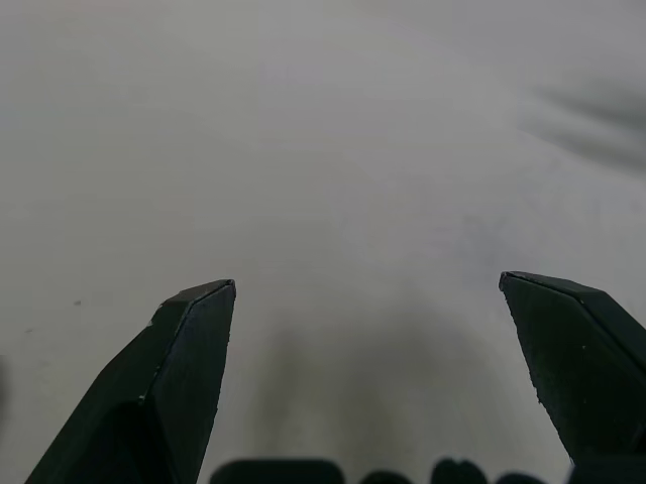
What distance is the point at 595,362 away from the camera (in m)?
0.068

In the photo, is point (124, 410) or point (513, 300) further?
point (513, 300)

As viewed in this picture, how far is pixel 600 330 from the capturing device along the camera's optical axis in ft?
0.222

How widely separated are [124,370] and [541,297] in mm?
82

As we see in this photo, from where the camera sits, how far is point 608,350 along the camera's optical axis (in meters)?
0.065

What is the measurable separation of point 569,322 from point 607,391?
0.014 meters

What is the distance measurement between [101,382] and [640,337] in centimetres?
8.8

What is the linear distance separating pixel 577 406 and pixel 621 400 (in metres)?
0.012

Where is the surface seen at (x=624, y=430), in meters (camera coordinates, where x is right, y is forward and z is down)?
(0.048, 0.062, 0.029)

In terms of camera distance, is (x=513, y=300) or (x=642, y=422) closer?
(x=642, y=422)

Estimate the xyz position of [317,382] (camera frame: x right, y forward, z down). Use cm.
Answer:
(-0.2, 14.5, 5.0)

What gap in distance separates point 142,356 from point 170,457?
0.017m

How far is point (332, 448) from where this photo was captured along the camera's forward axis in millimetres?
132

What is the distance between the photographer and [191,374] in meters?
0.072

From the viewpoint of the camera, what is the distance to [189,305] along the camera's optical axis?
77mm

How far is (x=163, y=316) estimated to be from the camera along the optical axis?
74 mm

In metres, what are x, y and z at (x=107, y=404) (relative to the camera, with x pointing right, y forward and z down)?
(-0.032, 0.059, 0.024)

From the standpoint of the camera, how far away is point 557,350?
8.0 centimetres

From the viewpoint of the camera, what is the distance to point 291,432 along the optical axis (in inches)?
5.25
